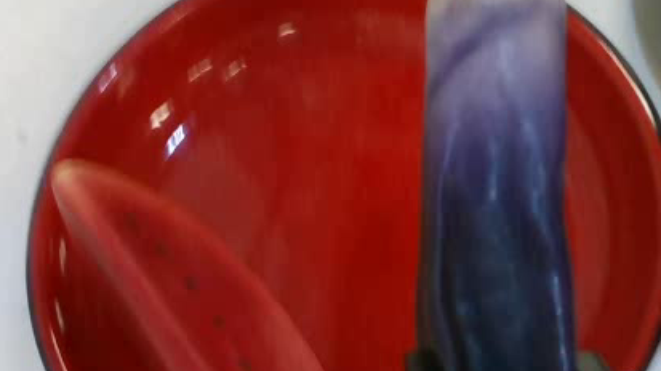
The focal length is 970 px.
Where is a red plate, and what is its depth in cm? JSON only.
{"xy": [261, 103], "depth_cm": 41.9}
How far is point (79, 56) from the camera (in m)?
0.448
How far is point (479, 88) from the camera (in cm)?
17.1
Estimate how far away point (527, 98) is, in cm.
17.0
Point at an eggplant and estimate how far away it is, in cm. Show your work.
Pixel: (493, 274)
Opposite edges: (423, 207), (562, 203)
Size in the image = √((562 - 423)² + (207 - 203)²) = 139 px
Physical size ≈ 2.5 cm
Depth = focal length × physical size / size in the image = 970 × 2.5 / 139 = 17.4 cm
